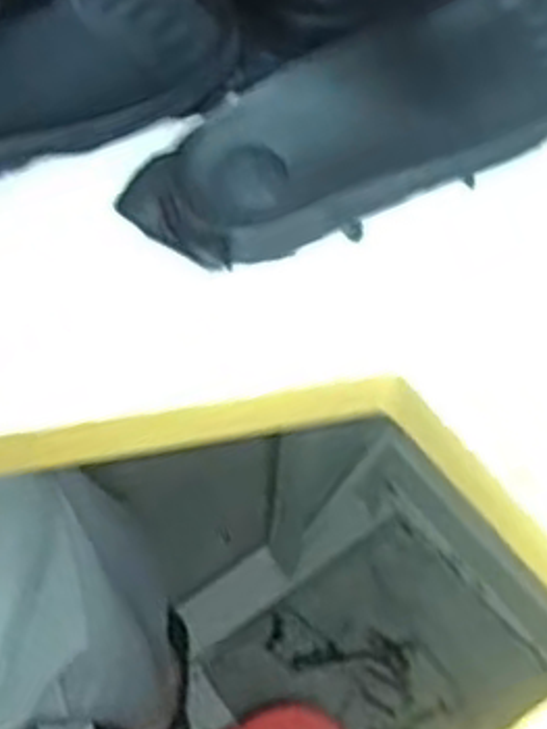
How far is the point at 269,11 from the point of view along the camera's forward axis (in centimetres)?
57.8

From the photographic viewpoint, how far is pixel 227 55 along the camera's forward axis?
56.9 cm

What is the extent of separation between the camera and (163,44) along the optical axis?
0.564 metres

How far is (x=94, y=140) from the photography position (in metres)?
0.550

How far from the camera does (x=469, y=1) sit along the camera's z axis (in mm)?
583

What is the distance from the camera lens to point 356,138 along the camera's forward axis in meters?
0.542

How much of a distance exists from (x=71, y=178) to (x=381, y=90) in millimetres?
150

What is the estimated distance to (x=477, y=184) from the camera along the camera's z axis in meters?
0.549

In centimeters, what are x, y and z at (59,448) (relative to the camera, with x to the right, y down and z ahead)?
(-8.8, 3.5, 49.0)

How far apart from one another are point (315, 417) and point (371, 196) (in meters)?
0.100

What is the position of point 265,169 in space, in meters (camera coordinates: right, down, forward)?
(-0.004, -0.088, 0.538)

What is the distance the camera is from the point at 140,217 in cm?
53.6

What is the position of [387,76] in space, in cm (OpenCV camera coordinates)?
(5.3, -13.5, 56.0)

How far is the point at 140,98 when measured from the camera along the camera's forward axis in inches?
21.83
